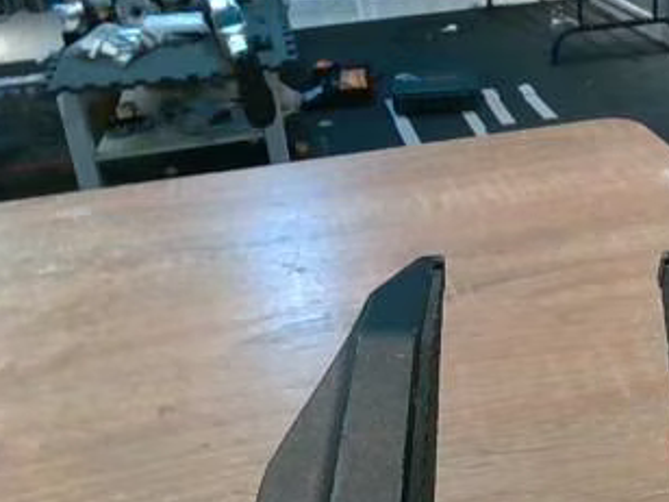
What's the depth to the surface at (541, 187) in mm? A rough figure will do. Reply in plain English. It's roughly 580mm from the lens.
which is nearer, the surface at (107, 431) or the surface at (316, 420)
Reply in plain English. The surface at (316, 420) is closer.
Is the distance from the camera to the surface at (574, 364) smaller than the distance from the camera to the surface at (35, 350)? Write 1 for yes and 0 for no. 1
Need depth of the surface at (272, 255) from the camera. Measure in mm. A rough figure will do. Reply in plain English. It's roughly 538mm from the lens.
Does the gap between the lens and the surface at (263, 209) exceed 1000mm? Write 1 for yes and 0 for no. 0
